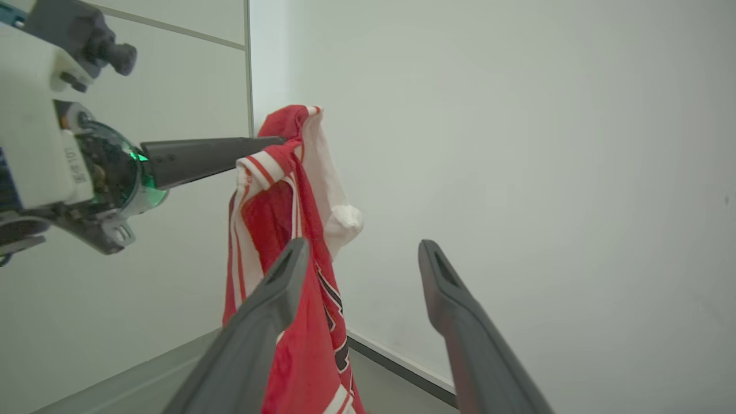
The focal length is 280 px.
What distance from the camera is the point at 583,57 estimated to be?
1.428 feet

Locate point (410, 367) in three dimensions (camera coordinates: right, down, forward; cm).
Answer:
(13.1, 39.7, 78.9)

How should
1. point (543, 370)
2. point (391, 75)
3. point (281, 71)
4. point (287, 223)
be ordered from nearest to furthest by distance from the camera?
point (287, 223) < point (543, 370) < point (391, 75) < point (281, 71)

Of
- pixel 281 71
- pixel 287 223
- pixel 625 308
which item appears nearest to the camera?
pixel 287 223

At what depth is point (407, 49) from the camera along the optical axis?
0.62m

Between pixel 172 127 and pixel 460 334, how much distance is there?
0.82 meters

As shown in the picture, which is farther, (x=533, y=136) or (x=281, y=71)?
(x=281, y=71)

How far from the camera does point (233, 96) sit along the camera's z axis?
0.77m

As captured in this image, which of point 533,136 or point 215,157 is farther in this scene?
point 533,136

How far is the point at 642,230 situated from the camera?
42.9cm

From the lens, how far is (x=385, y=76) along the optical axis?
0.67 m

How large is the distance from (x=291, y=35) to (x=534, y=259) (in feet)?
2.98

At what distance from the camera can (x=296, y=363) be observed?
0.16 meters

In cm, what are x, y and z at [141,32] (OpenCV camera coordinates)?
(-48.7, -43.0, 57.7)

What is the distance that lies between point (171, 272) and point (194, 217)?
15.4 cm

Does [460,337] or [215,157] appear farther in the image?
[215,157]

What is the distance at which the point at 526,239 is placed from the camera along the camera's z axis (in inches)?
21.50

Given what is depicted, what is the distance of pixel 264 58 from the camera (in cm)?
79.6

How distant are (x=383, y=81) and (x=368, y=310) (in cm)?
64.6

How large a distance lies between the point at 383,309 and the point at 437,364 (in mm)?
208

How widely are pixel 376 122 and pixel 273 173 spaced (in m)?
0.61

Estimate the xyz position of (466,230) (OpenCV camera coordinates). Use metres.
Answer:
(0.225, 0.003, 0.621)

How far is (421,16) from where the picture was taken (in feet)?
1.93
